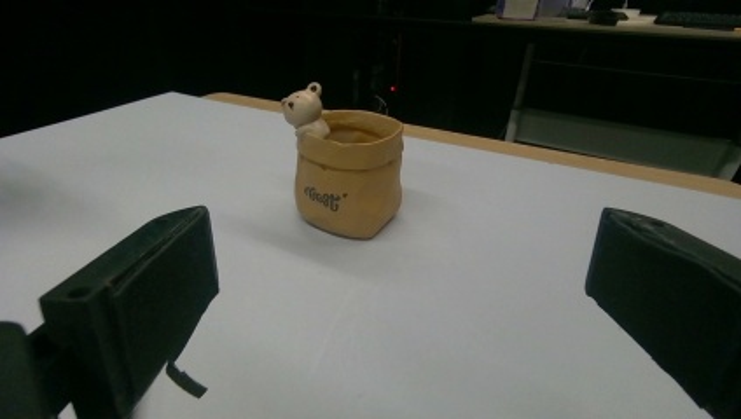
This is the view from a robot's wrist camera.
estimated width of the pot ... 0.074 m
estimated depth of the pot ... 0.256 m
